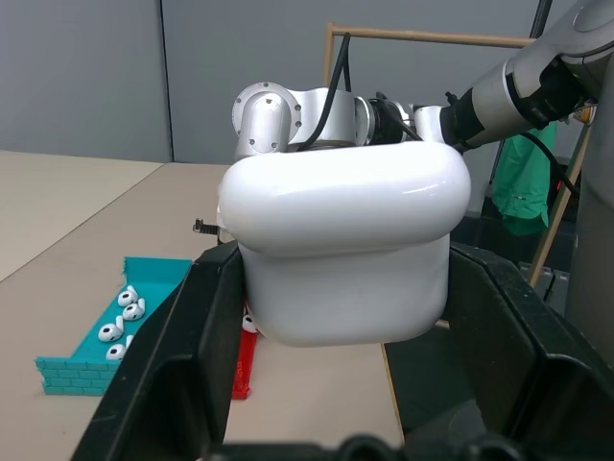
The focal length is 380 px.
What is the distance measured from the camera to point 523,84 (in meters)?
0.314

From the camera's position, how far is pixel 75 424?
0.733 feet

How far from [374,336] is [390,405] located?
0.606ft

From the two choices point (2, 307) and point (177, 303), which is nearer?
point (177, 303)

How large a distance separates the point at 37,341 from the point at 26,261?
0.135m

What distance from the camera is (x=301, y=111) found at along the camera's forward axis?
0.338 m

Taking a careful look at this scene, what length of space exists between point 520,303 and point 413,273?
2.4cm

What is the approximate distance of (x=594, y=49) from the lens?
26.0cm

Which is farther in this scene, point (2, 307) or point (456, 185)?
point (2, 307)

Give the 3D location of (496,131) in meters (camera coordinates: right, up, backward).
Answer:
(0.177, 0.095, -0.352)

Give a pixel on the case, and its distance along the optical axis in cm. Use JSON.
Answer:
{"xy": [344, 248], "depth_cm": 8.0}

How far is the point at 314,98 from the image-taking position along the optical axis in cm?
33.6

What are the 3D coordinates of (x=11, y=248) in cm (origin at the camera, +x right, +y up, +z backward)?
(-31.5, -1.7, -39.7)

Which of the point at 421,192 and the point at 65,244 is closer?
the point at 421,192

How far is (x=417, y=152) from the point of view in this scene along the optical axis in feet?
0.253

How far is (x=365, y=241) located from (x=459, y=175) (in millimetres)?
23

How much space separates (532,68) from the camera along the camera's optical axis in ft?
1.001

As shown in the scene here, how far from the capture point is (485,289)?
0.243 ft
